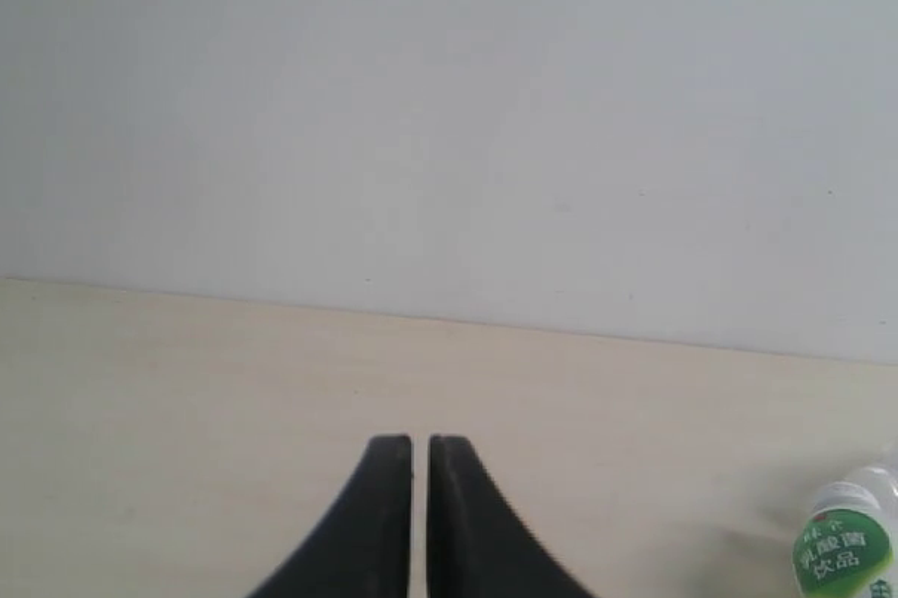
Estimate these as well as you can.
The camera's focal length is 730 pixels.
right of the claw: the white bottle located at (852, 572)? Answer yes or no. yes
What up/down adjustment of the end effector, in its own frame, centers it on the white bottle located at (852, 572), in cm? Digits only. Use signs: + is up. -18.2
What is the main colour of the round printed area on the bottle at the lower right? Green
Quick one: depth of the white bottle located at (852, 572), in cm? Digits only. 36.1
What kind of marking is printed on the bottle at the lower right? Chinese characters
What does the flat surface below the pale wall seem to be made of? Wood, or something wood-like
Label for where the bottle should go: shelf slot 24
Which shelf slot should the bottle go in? The bottle should go in shelf slot 24.
